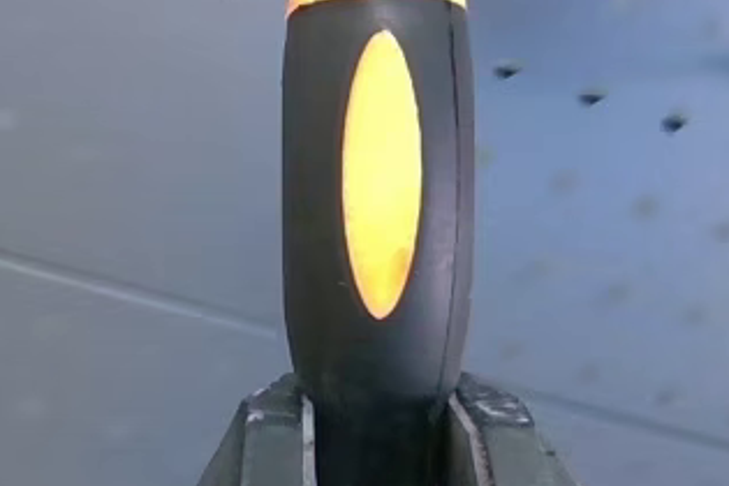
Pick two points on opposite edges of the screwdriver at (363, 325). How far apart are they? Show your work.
Physical span ≈ 2.2 cm
Endpoints: (288, 325), (466, 325)
Apparent span = 466 − 288 = 178 px
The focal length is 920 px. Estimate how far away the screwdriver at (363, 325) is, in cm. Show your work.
Distance = focal length × physical span / apparent span = 920 × 2.2 / 178 = 11.4 cm
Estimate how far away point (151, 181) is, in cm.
23.7
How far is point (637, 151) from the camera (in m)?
0.247
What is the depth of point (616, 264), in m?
0.252
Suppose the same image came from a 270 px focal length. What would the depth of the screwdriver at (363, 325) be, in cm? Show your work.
Distance = focal length × physical span / apparent span = 270 × 2.2 / 178 = 3.3 cm
